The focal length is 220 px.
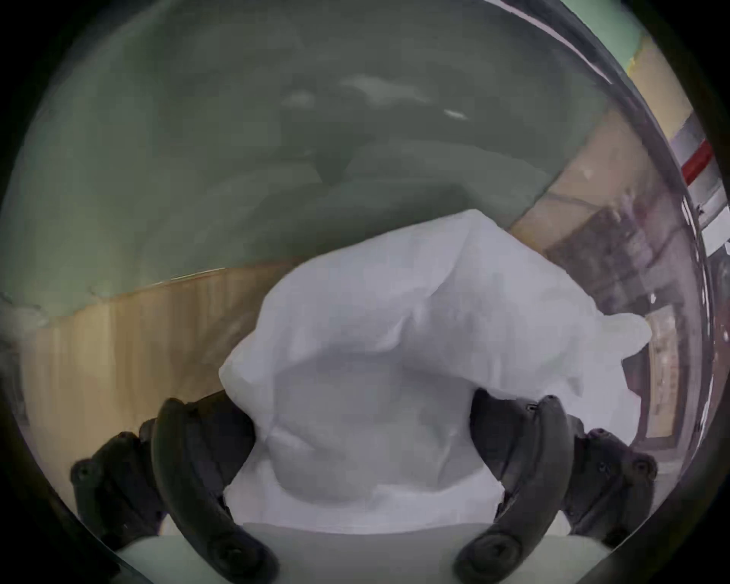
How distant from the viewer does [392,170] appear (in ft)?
0.338

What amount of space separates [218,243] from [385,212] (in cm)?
10.8

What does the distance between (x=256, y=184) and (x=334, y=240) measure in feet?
0.208

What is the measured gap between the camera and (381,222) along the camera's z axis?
13.7 centimetres

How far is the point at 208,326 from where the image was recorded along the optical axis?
110mm

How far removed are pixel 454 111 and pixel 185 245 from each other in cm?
16.7

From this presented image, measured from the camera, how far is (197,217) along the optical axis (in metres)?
0.089

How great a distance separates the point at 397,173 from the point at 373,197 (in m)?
0.020

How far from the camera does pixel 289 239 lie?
129 mm

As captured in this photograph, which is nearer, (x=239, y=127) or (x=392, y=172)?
(x=239, y=127)

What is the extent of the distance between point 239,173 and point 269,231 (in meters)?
0.042

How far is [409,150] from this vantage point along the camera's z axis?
0.306ft

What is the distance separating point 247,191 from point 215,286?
67 millimetres

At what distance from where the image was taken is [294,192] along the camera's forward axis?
102 millimetres

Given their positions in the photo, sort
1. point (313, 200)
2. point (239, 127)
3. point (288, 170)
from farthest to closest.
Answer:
point (313, 200) → point (288, 170) → point (239, 127)

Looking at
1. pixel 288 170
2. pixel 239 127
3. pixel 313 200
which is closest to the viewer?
pixel 239 127

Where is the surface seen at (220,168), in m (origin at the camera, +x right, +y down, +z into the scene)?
(-0.067, -0.057, 0.074)

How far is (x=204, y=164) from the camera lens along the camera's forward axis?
67 millimetres

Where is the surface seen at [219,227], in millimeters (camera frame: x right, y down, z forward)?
(-83, -37, 102)

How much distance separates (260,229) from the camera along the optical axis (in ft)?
0.378

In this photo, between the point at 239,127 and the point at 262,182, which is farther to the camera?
the point at 262,182

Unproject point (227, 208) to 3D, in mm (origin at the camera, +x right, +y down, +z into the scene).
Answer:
(-72, -44, 92)

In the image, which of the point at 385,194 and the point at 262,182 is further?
the point at 385,194
